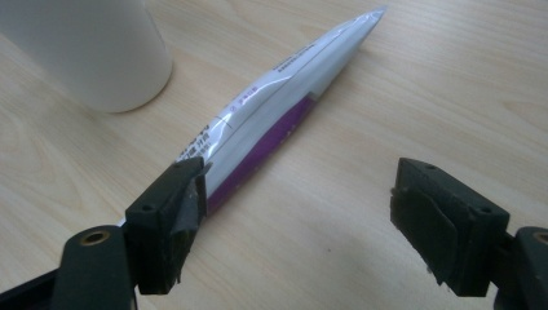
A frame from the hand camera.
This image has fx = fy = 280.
Prompt: Camera distance of the toothpaste tube seen at (259, 122) (millimetres)? Roughly is fine.
Response: 155

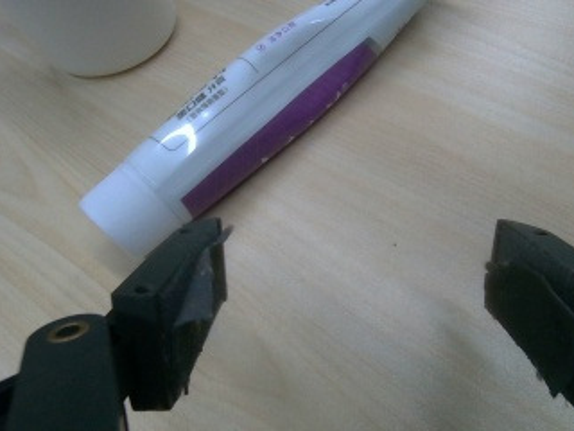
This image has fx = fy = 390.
Prompt: Camera distance of the cup seen at (95, 29) (millimetres)? Roughly is fine.
Response: 181

